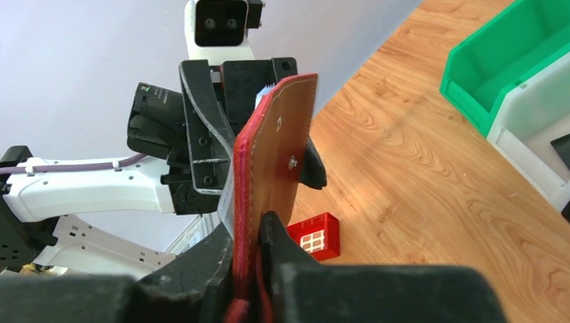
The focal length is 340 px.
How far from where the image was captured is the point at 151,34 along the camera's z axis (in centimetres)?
64.8

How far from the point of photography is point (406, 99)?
1.996 ft

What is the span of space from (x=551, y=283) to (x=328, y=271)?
418 millimetres

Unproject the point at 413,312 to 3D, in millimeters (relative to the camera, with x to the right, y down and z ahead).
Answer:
(12, 14, 31)

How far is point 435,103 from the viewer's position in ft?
1.833

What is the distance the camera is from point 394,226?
0.494m

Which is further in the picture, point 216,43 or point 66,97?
point 66,97

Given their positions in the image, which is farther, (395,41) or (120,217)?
(120,217)

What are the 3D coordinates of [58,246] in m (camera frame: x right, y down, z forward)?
(-0.293, 0.109, 0.423)

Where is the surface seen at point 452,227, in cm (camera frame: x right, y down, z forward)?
(21.0, 8.3, 43.9)

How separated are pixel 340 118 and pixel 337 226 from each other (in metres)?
0.243

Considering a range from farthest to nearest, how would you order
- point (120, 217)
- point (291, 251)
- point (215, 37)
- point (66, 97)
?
1. point (120, 217)
2. point (66, 97)
3. point (215, 37)
4. point (291, 251)

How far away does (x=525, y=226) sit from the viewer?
385mm

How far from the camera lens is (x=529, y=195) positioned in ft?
1.309

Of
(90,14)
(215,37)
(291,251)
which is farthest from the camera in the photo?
(90,14)

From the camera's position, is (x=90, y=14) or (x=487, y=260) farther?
(x=90, y=14)

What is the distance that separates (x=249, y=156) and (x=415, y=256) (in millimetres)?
411

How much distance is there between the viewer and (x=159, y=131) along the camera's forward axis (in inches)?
13.00

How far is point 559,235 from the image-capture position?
0.360 m

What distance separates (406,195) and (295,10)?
43.3 cm

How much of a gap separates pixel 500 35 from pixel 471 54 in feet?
0.128

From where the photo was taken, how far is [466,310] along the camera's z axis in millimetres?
32

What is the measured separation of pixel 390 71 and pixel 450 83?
0.183 metres
